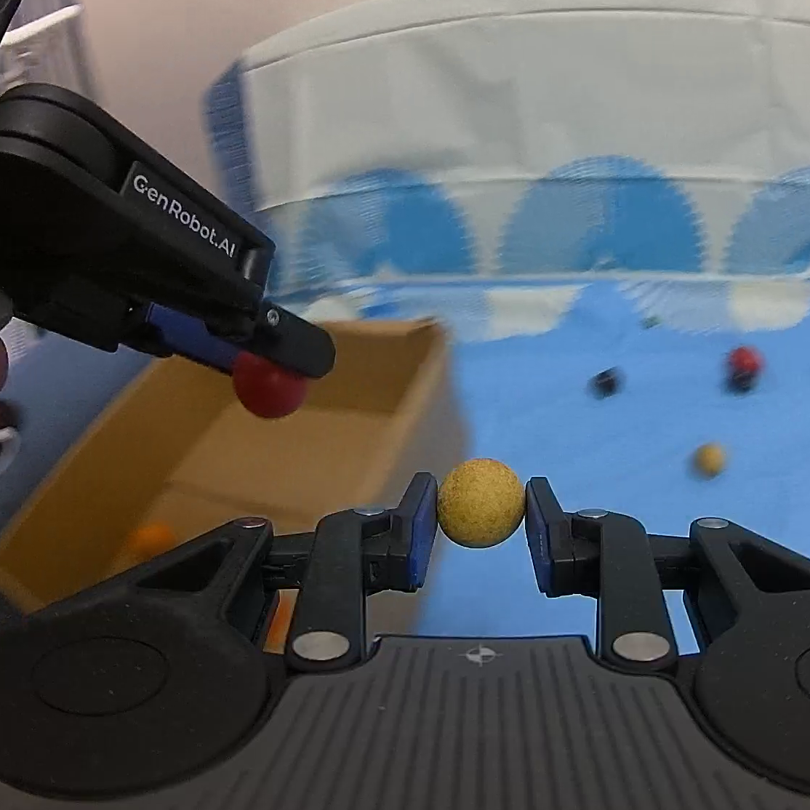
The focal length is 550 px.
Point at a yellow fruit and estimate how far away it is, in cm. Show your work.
Location: (481, 493)
Opposite edges: (481, 459), (481, 547)
Apparent size = 547 − 459 = 88 px
True size ≈ 2.2 cm
Depth = focal length × true size ÷ apparent size = 550 × 2.2 ÷ 88 = 13.8 cm
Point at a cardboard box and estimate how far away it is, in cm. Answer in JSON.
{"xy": [174, 454], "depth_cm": 47.6}
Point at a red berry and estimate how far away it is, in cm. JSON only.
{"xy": [267, 391], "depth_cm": 18.1}
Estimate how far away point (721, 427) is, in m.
0.461
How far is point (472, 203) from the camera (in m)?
0.692
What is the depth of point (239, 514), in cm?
42.4
